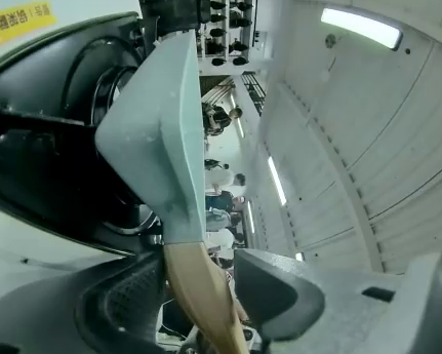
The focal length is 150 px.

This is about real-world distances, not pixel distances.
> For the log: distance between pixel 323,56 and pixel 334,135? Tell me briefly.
Around 1.23 m.
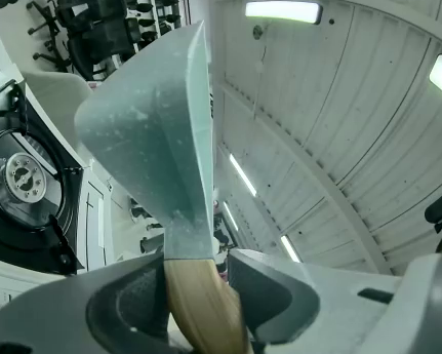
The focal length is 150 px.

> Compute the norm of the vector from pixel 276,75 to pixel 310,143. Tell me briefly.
Roughly 1.10 m in a straight line.
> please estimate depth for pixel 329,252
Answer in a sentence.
I'd estimate 2.05 m.
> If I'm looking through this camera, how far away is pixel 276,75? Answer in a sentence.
I'd say 2.03 m.
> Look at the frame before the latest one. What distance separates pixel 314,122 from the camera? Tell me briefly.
Looks like 2.38 m.
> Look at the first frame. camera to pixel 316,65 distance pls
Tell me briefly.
Roughly 2.10 m.
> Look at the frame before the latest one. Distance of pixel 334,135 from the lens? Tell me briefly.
Approximately 2.03 m.
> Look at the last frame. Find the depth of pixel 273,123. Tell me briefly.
Roughly 2.44 m.
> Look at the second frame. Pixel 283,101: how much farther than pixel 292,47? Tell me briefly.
Just about 0.58 m.
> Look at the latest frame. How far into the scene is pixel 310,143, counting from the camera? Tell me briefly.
Roughly 1.96 m.
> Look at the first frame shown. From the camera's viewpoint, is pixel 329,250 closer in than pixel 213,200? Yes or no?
Yes
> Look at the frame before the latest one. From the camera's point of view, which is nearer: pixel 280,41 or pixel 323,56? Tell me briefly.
Should be pixel 323,56.
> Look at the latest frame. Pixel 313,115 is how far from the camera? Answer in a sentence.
I'd say 1.77 m.
